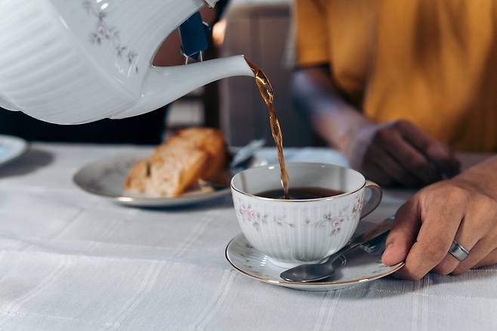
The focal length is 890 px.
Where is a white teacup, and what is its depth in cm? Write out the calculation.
Position in the image: (300, 217)
Endpoints: (237, 215), (379, 202)
Size in pixels = sqrt((379 - 237)^2 + (215 - 202)^2) = 143 px
Real size ≈ 11.3 cm
Depth = focal length * real size / size in pixels = 890 * 11.3 / 143 = 70.3 cm
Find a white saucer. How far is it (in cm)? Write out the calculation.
Position in the image: (342, 277)
Endpoints: (226, 258), (399, 268)
Size in pixels = sqrt((399 - 226)^2 + (268 - 258)^2) = 173 px
Real size ≈ 14.0 cm
Depth = focal length * real size / size in pixels = 890 * 14.0 / 173 = 72.0 cm
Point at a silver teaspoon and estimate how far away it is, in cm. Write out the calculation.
Position in the image: (328, 264)
Endpoints: (285, 279), (393, 222)
Size in pixels = sqrt((393 - 285)^2 + (279 - 222)^2) = 122 px
Real size ≈ 9.6 cm
Depth = focal length * real size / size in pixels = 890 * 9.6 / 122 = 70.0 cm
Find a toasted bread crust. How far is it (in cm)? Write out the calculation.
Position in the image: (179, 163)
Endpoints: (125, 190), (223, 141)
Size in pixels = sqrt((223 - 125)^2 + (190 - 141)^2) = 110 px
Real size ≈ 12.0 cm
Depth = focal length * real size / size in pixels = 890 * 12.0 / 110 = 97.1 cm
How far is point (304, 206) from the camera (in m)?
0.688
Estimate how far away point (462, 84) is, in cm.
124.0
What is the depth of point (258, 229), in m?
0.711
